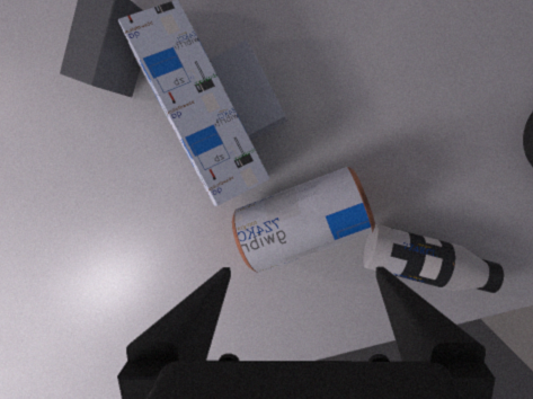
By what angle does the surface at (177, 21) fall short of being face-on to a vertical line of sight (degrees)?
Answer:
21 degrees
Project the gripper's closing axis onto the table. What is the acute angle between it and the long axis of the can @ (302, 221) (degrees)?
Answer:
21 degrees
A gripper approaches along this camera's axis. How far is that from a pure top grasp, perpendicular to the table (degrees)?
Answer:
12 degrees
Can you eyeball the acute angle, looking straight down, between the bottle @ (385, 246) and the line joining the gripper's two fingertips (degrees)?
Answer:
15 degrees
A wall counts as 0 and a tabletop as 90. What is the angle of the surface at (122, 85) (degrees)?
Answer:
0 degrees
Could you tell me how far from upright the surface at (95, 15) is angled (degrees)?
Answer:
90 degrees
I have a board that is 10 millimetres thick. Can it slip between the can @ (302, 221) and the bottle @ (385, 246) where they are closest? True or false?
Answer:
False
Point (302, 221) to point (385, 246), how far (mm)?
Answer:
84 millimetres
